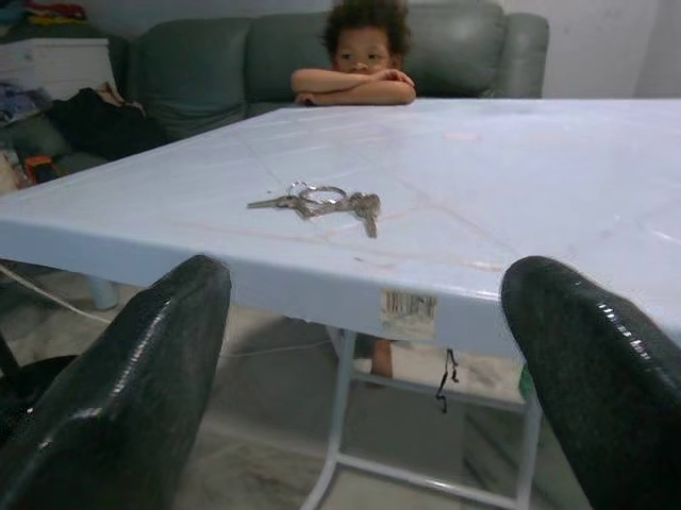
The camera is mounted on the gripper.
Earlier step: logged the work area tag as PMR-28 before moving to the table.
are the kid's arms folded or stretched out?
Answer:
folded
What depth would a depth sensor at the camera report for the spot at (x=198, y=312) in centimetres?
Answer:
7.9 centimeters
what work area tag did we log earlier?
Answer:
PMR-28
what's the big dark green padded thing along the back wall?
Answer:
It's a sofa.
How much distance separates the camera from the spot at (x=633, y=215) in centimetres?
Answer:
31.1 centimeters
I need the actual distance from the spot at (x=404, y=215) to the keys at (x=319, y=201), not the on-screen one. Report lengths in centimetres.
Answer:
7.5 centimeters
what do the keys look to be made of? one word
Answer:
metal
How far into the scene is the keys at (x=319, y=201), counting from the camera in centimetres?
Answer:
35.9 centimeters
